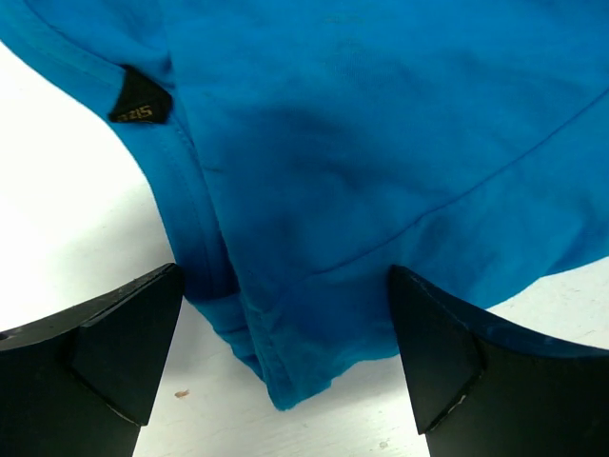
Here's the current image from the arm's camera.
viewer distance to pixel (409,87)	4.9 in.
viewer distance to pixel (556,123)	5.2 in.
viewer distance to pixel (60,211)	5.6 in.
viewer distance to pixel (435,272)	5.8 in.
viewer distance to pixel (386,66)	4.8 in.
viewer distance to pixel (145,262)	6.0 in.
